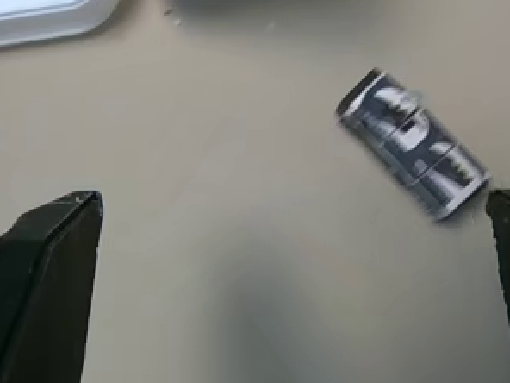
The range from the camera to the silver clip at pixel (412, 142) is 7 inches.
